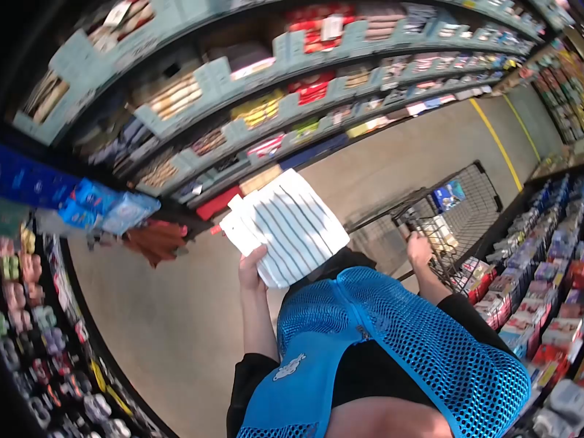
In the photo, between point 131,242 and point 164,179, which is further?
point 131,242

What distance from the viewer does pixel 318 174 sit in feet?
4.88

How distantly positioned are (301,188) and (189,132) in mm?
431

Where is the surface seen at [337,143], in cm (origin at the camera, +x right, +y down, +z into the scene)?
(28.8, -50.4, 140.3)

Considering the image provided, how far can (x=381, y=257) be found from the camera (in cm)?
149.3

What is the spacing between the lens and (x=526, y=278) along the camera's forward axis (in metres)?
0.73

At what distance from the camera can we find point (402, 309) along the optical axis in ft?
0.99

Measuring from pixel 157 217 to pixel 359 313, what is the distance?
3.326 ft

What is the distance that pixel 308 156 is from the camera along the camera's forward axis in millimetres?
1381

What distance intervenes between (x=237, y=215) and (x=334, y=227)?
180 mm

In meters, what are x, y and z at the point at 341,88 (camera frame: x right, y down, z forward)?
(0.181, -0.519, 0.766)

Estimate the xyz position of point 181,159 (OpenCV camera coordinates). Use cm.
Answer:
(-39.0, -20.6, 69.5)

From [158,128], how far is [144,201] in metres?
0.27

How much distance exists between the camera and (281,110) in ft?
2.43

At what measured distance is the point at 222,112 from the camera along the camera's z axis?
1.982 ft

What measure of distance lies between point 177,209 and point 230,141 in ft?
1.80

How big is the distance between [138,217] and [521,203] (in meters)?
3.16

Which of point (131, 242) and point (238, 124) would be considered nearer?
point (238, 124)

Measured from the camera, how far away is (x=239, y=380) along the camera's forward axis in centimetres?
32.3

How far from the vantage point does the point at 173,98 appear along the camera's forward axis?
44.2 cm
